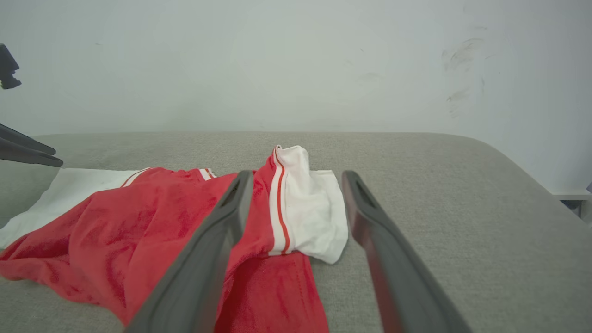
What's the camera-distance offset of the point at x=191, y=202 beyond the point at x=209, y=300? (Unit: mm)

164 mm

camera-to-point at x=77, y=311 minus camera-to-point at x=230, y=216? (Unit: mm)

89 mm

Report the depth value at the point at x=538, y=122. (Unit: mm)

535 mm

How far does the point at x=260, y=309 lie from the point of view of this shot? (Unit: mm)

158 mm

